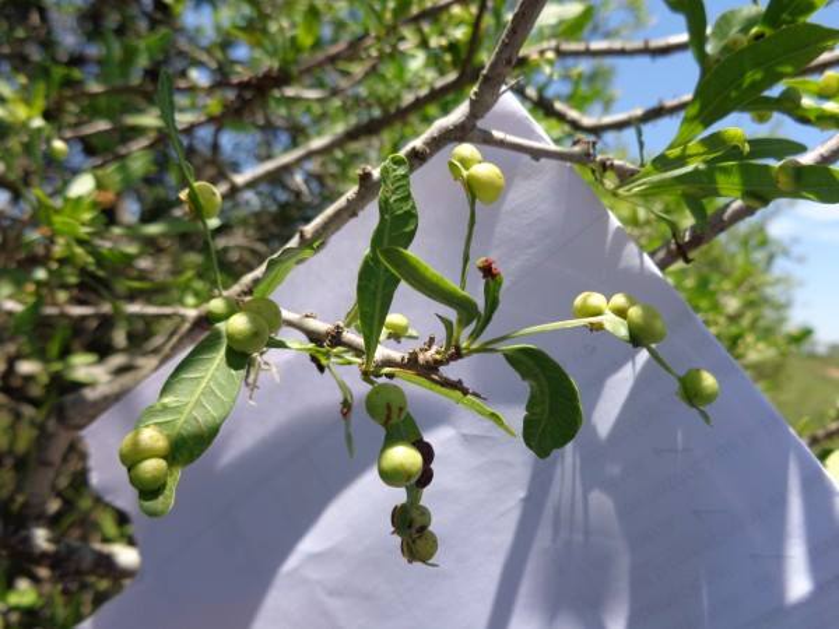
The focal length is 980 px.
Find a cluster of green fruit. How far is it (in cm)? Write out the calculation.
Position in the image: (404, 473)
Opposite edges: (385, 383), (424, 562)
Size in pixels = √((424 - 385)² + (562 - 383)²) = 183 px
Physical size ≈ 4.4 cm
Depth = focal length × physical size / size in pixels = 980 × 4.4 / 183 = 23.6 cm
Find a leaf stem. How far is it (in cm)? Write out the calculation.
Position in the image: (467, 238)
Opposite edges: (462, 290), (471, 194)
Size in pixels = √((471 - 462)² + (290 - 194)²) = 96 px
Physical size ≈ 2.5 cm
Depth = focal length × physical size / size in pixels = 980 × 2.5 / 96 = 25.5 cm
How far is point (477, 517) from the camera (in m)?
0.315
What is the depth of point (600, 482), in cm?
30.5
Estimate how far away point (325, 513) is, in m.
0.331
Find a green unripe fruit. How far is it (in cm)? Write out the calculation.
Position in the image: (143, 446)
Opposite edges: (119, 453), (168, 438)
Size in pixels = √((168 - 119)² + (453 - 438)²) = 51 px
Physical size ≈ 1.1 cm
Depth = focal length × physical size / size in pixels = 980 × 1.1 / 51 = 21.1 cm
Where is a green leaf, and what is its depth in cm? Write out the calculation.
Position in the image: (385, 236)
Opposite edges: (365, 365), (404, 158)
Size in pixels = √((404 - 365)² + (365 - 158)²) = 211 px
Physical size ≈ 4.9 cm
Depth = focal length × physical size / size in pixels = 980 × 4.9 / 211 = 22.8 cm
